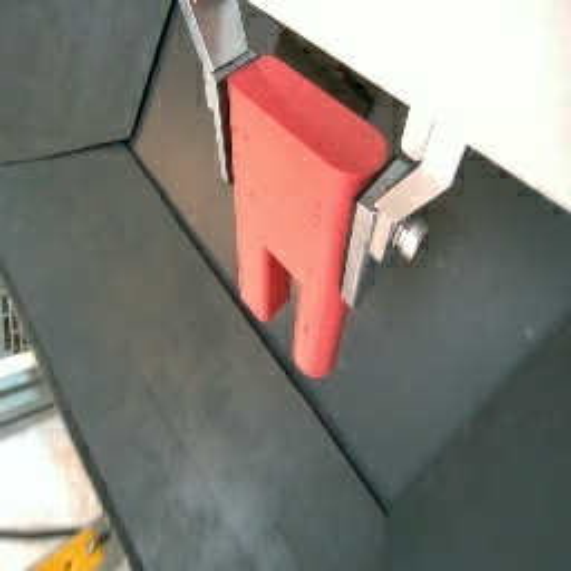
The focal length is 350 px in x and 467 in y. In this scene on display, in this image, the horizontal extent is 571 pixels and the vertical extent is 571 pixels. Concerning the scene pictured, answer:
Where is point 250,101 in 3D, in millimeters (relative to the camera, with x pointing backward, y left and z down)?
(-125, 10, -50)

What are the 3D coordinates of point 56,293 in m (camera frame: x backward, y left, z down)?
(-0.430, 0.276, 0.007)

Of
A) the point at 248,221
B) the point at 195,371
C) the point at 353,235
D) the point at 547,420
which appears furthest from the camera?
the point at 195,371

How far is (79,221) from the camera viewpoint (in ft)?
1.53

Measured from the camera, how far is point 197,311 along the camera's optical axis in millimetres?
418

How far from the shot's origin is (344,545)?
33.1 centimetres

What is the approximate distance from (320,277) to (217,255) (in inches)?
12.53

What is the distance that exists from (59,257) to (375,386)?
40.9 centimetres

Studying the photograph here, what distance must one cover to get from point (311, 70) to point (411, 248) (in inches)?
11.25

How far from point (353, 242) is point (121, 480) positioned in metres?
0.34

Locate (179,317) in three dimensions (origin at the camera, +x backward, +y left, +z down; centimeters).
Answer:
(-41.5, 11.8, 2.9)

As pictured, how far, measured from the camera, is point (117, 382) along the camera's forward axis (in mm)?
389

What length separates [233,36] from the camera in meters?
0.13

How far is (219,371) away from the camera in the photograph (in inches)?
15.42

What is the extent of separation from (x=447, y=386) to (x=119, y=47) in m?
0.50

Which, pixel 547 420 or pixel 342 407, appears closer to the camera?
pixel 547 420

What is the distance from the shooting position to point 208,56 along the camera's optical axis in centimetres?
12.8

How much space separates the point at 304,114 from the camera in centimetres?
12.3

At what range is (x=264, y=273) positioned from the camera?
172 mm

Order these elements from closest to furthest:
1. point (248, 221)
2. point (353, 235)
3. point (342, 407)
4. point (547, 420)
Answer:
point (353, 235) < point (248, 221) < point (547, 420) < point (342, 407)

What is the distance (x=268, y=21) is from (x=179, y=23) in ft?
0.46

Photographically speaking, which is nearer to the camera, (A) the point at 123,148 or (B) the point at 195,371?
(B) the point at 195,371

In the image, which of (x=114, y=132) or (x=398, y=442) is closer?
(x=398, y=442)
